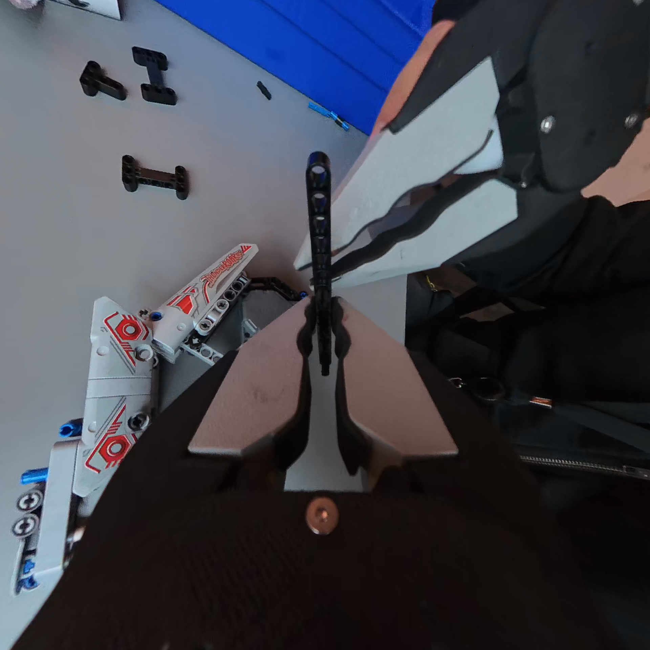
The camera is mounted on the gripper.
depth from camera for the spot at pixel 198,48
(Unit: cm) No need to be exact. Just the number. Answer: 24
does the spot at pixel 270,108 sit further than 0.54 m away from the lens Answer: No
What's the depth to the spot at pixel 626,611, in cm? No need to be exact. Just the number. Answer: 19
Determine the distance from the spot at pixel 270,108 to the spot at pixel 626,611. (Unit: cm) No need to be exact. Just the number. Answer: 50
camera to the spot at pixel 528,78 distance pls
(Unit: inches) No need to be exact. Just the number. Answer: 4
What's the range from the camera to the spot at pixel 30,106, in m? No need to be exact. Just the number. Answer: 0.18
